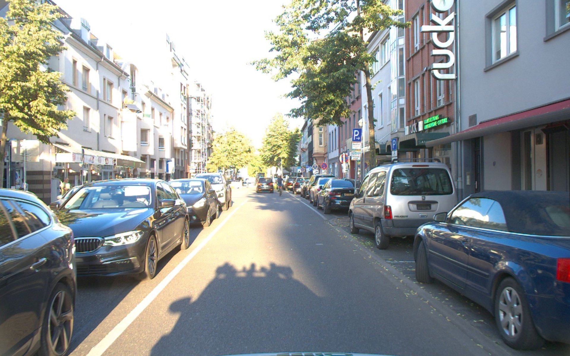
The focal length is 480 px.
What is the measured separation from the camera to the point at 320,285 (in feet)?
22.2

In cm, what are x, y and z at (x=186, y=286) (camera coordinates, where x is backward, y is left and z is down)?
(-681, 146, 150)

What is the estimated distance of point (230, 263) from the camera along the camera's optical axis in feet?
28.0

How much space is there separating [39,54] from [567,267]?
16633 millimetres

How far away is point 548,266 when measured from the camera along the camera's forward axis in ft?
13.2

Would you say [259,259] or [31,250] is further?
[259,259]

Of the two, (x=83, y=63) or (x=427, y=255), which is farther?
(x=83, y=63)

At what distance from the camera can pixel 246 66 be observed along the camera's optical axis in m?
16.1

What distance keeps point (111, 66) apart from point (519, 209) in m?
38.6

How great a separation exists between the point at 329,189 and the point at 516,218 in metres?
15.5

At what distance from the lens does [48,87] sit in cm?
1780

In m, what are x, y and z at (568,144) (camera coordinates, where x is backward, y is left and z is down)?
(-10.98, -6.38, -0.68)

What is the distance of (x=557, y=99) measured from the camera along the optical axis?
11488 mm

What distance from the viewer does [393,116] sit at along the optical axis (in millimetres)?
25105

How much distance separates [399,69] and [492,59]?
930 cm

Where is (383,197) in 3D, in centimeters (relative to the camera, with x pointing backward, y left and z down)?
(-1014, -199, 45)

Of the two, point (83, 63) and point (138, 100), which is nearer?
point (83, 63)

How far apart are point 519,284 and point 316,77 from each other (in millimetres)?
12741

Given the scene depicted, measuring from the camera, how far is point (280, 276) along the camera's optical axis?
7.36 metres

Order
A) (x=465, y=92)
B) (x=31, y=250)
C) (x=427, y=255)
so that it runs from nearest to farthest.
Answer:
(x=31, y=250) → (x=427, y=255) → (x=465, y=92)

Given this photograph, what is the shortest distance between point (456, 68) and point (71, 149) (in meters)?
24.7

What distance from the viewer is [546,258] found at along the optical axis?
4.07 m

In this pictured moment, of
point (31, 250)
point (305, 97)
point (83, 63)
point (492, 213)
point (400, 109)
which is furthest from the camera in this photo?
point (83, 63)
